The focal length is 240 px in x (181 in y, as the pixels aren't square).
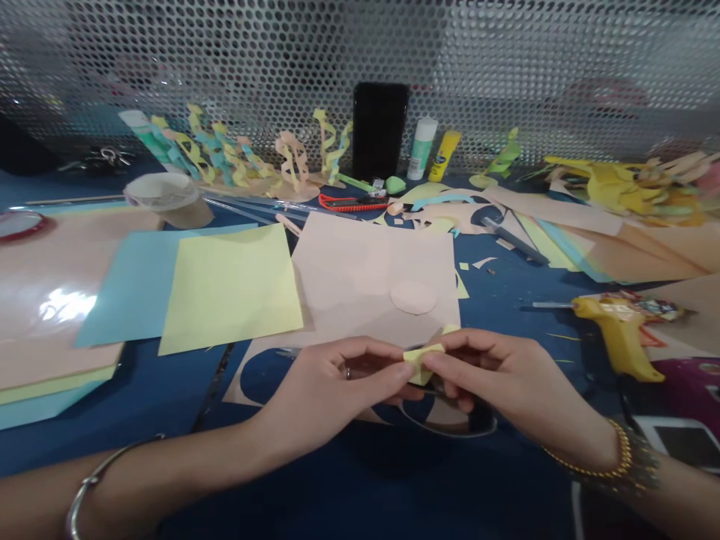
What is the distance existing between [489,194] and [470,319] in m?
0.29

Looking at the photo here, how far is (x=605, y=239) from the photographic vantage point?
333 millimetres

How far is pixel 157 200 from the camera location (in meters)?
0.27

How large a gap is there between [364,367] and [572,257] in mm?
338

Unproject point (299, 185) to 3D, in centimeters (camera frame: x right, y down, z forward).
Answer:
(-10.1, -18.8, 39.7)

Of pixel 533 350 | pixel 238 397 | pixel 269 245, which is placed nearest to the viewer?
pixel 533 350

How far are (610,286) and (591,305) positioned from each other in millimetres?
75

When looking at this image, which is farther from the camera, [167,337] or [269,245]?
[269,245]

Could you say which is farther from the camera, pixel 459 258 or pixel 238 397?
pixel 459 258

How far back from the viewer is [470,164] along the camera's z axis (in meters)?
0.43

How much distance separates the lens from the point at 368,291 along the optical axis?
0.28m

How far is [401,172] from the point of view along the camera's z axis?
443 mm

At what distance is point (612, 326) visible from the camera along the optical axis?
0.792 feet

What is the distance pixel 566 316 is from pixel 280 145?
1.517 ft

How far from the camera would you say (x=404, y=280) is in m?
0.29

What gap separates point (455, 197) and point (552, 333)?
11.03 inches

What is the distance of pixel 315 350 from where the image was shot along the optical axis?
17.7cm

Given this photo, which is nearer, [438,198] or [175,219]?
[175,219]

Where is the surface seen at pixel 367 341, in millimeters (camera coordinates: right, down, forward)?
(6, 74, 184)

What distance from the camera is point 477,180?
1.414 feet

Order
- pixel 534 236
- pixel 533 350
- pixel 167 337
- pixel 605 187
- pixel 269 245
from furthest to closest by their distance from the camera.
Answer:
pixel 605 187 → pixel 534 236 → pixel 269 245 → pixel 167 337 → pixel 533 350

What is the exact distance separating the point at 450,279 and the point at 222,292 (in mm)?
269

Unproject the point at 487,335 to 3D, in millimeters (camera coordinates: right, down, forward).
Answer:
(97, 66, 178)
